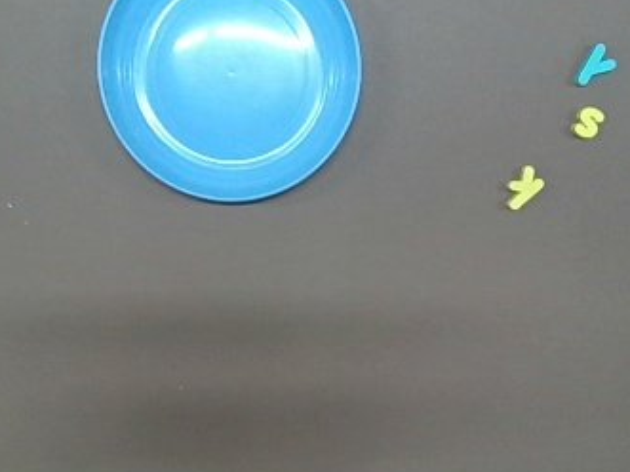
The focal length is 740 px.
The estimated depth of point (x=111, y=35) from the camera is 55.3 cm.
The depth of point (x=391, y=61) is 59.1 cm.
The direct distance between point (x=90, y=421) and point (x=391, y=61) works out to 38.8 cm.
